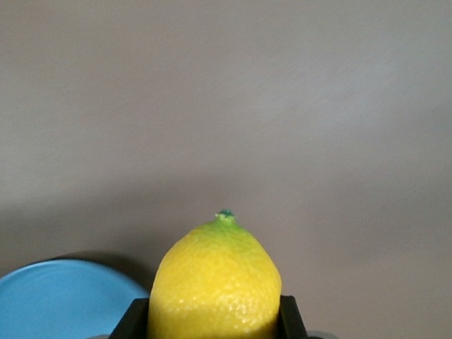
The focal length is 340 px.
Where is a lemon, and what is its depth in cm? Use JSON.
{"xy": [218, 281], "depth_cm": 13.1}
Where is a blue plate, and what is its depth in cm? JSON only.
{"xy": [50, 305], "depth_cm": 32.6}
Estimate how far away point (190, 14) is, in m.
0.304
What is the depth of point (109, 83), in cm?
31.0
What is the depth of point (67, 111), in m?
0.312
